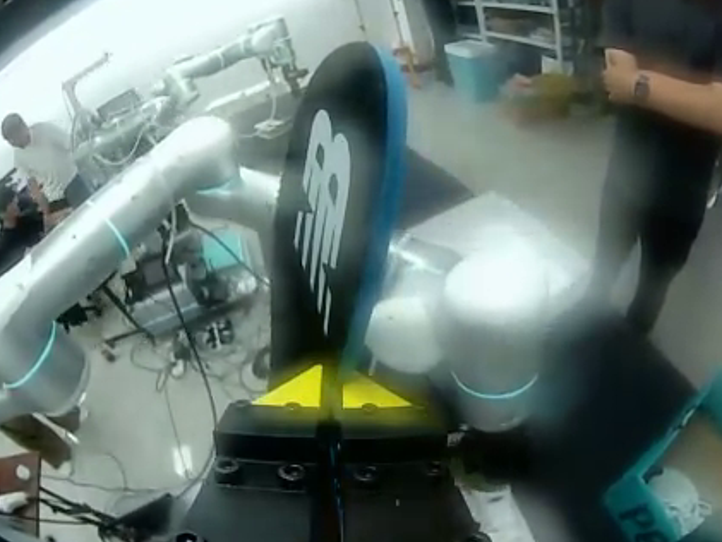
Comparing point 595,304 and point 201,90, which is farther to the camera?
point 201,90

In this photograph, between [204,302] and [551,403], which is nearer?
[551,403]

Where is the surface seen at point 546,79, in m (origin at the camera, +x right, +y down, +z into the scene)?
(1.728, -1.677, 2.645)

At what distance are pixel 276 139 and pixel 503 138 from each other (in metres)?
2.092

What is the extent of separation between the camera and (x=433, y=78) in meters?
4.475

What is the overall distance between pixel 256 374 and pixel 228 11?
3934 mm

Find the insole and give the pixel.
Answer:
[335,215]

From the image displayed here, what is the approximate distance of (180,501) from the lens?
37.89 inches

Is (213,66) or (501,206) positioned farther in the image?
(213,66)

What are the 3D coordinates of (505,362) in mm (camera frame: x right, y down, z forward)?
(129, 84, 299)

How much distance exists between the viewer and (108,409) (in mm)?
1691

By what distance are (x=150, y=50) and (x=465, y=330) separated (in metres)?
4.536

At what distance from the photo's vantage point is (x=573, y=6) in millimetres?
2189

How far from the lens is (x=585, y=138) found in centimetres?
261.1

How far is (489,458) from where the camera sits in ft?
1.438

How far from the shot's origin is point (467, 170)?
2.678 metres

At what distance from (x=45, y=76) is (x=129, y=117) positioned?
323.6 centimetres

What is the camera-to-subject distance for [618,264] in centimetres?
110.1
